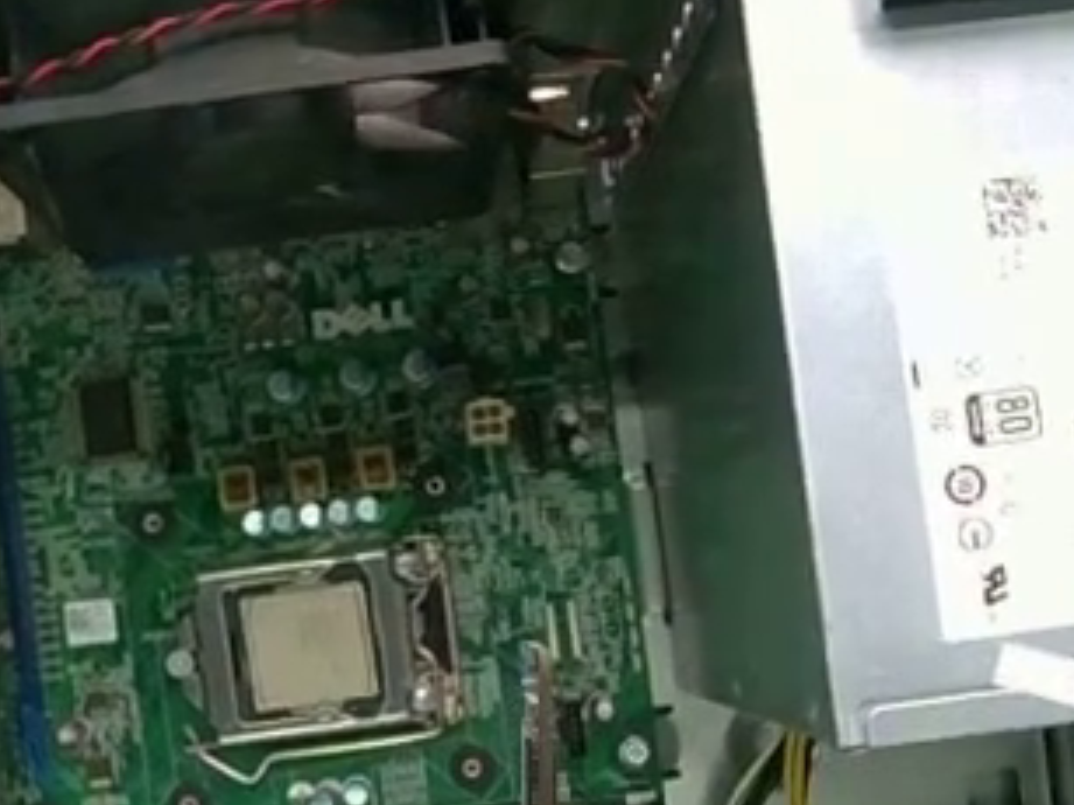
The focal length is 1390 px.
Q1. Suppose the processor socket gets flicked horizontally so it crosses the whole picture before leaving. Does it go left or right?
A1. right

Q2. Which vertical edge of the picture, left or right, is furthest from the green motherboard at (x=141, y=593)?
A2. right

